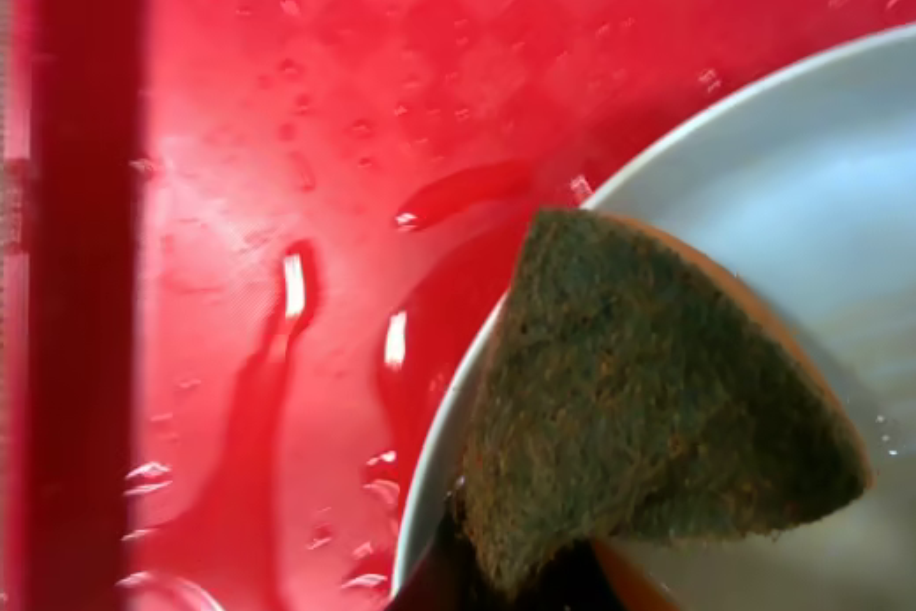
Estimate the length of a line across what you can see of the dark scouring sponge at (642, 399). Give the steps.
Real size: about 4.8 cm
Endpoints: (597, 215), (677, 538)
Size in the image = sqrt((677 - 597)^2 + (538 - 215)^2) = 333 px
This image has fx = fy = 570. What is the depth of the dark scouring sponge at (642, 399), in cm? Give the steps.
Distance = focal length * real size / size in the image = 570 * 4.8 / 333 = 8.2 cm
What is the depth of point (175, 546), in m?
0.111
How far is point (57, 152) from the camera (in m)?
0.101
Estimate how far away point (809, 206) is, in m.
0.092
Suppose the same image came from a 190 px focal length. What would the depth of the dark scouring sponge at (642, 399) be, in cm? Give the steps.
Distance = focal length * real size / size in the image = 190 * 4.8 / 333 = 2.7 cm
